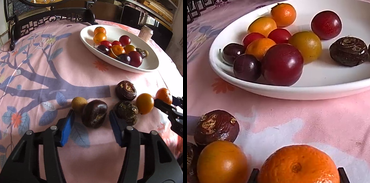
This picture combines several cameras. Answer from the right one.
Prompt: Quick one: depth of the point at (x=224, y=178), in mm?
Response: Around 118mm.

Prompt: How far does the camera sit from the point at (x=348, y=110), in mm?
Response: It's roughly 162mm from the lens.

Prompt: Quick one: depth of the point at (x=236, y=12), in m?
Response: 0.459m or so.

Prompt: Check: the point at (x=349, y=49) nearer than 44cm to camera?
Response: Yes.

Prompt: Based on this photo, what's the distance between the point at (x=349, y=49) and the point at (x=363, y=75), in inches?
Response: Straight line: 1.2in.

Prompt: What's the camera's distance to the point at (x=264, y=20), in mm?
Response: It's 260mm away.

